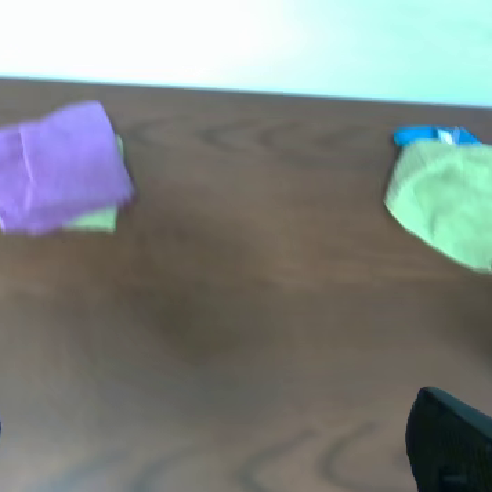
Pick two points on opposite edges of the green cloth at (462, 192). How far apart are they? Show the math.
Real span ≈ 17.9 cm
Edges: (451, 257), (471, 145)
Span in pixels = √((471 - 451)² + (257 - 145)²) = 114 px
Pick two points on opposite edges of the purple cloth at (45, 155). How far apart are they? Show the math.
Real span ≈ 12.8 cm
Edges: (34, 120), (68, 221)
Span in pixels = √((68 - 34)² + (221 - 120)²) = 107 px
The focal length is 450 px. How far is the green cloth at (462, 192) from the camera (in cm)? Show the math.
Distance = focal length · real span / span in pixels = 450 · 17.9 / 114 = 70.7 cm
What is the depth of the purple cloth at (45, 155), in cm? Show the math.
Distance = focal length · real span / span in pixels = 450 · 12.8 / 107 = 53.8 cm
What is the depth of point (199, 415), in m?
0.500
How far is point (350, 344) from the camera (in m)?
0.572
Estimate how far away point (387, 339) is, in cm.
58.5
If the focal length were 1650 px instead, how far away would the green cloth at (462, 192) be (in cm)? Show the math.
Distance = focal length · real span / span in pixels = 1650 · 17.9 / 114 = 259.1 cm
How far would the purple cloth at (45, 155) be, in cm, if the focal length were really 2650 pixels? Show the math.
Distance = focal length · real span / span in pixels = 2650 · 12.8 / 107 = 317.0 cm
